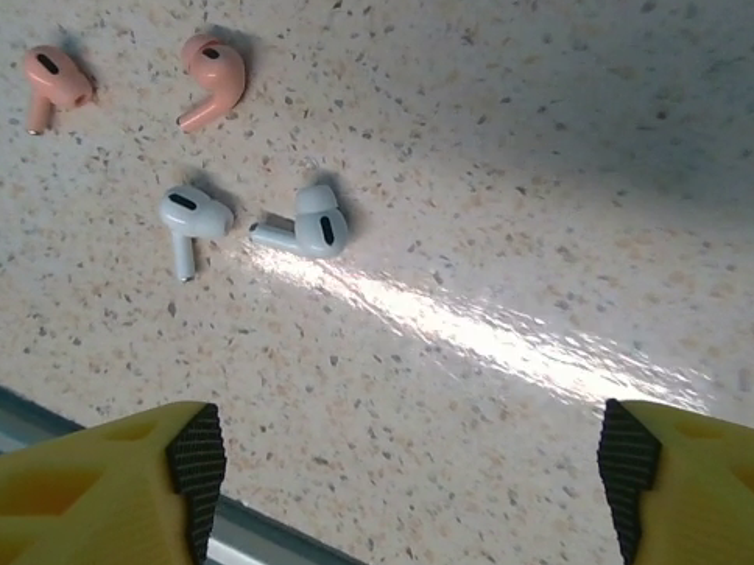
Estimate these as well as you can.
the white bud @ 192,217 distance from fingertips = 12.0 cm
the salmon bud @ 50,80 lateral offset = 11.5 cm to the left
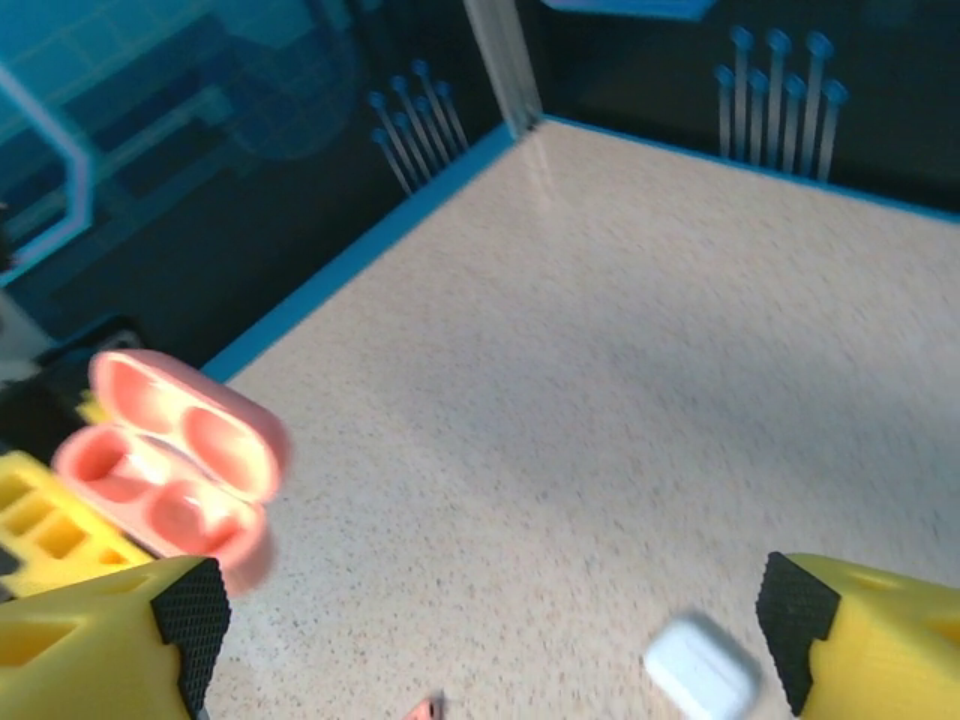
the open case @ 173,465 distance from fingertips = 9.8 cm
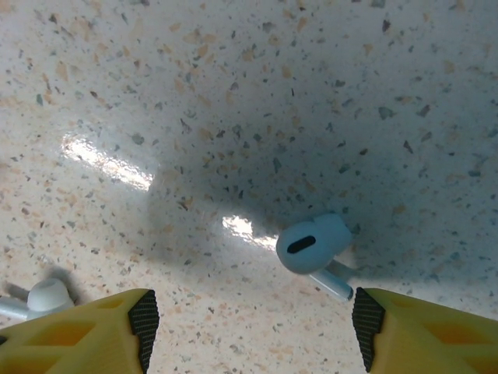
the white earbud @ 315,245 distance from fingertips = 2.7 cm
